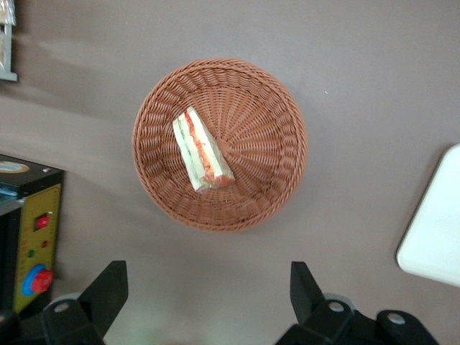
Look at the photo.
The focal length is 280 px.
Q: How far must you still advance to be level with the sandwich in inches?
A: approximately 9.9 inches
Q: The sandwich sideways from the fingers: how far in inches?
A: left: 0.8 inches
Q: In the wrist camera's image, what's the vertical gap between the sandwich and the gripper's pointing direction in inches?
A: up: 0.7 inches
